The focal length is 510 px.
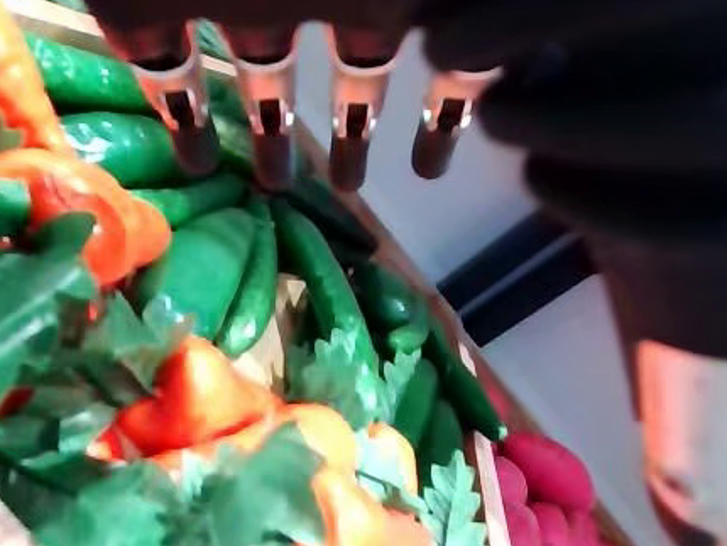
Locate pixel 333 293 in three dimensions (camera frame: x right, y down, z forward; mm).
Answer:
(-20, 14, 345)

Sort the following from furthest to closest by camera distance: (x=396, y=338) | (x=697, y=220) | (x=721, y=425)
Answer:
(x=396, y=338) > (x=721, y=425) > (x=697, y=220)

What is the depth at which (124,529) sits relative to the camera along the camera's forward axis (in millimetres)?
119

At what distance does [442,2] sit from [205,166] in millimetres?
99

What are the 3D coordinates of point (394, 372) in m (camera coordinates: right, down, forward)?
(0.022, 0.072, 0.362)

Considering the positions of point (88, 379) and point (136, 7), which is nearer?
point (136, 7)

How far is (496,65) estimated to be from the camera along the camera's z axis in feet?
0.224

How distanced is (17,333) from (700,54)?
129 mm

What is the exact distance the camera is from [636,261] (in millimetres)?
71

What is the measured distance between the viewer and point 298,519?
0.415 ft

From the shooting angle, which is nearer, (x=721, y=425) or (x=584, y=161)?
(x=584, y=161)

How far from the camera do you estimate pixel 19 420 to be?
0.429ft

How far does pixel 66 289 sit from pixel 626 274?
113 millimetres

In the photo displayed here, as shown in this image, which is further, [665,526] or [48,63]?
[48,63]

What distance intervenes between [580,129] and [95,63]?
10.67 inches

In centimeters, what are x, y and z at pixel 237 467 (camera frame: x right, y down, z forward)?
(-3.6, 5.6, 14.1)

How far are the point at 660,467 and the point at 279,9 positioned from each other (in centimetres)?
11.0

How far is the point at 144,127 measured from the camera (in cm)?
27.5

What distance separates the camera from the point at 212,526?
0.124 meters

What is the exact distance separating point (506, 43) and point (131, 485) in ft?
0.431

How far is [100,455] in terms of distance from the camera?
0.475 feet

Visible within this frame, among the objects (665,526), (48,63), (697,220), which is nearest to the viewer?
(697,220)

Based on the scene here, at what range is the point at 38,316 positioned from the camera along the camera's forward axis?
11.1cm
